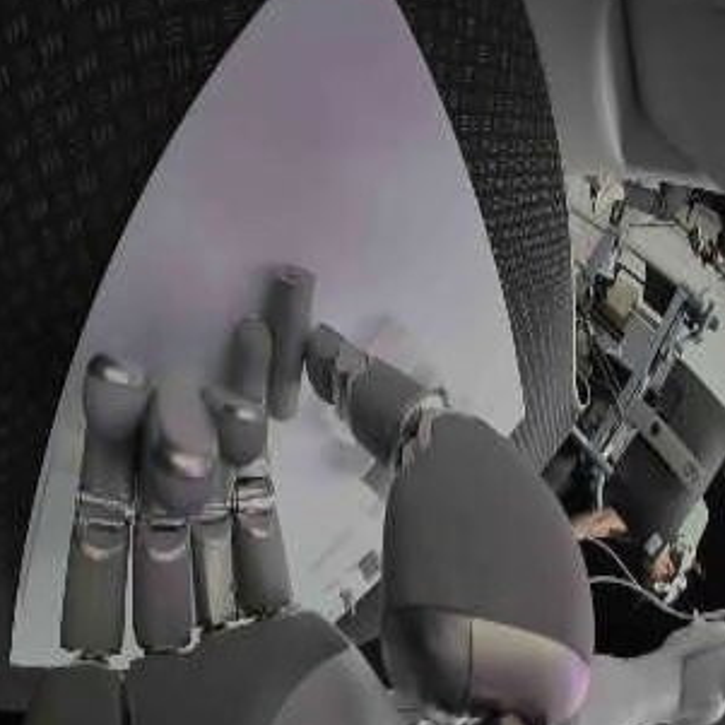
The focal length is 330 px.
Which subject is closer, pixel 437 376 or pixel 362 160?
pixel 362 160

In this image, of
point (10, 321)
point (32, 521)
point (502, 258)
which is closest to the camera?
point (10, 321)

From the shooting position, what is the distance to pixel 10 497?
0.08 meters

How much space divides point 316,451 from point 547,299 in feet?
0.75

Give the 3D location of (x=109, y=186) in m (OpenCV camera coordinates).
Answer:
(-0.071, -0.046, 0.073)

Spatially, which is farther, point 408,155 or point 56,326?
point 408,155

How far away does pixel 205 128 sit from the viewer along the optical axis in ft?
0.27

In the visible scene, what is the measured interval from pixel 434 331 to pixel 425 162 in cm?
8.0

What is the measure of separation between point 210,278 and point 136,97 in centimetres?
5.5

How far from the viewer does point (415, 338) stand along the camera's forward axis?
18.4cm

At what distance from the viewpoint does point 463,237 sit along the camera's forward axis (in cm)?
17.0

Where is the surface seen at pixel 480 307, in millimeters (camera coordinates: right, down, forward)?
(77, -30, 209)

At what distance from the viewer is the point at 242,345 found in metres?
0.12

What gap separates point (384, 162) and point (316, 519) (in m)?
0.18

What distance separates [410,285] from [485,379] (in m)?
0.13

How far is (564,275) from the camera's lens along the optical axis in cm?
27.4

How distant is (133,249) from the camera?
8.5cm

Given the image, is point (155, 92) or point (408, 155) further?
point (408, 155)

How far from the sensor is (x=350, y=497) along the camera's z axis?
22.5 centimetres

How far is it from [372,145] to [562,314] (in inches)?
10.99

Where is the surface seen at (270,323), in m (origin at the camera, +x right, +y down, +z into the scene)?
(-0.036, -0.013, 0.127)

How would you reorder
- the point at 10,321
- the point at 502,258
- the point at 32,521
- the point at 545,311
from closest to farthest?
the point at 10,321 < the point at 32,521 < the point at 502,258 < the point at 545,311

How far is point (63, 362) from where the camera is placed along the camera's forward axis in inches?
3.21
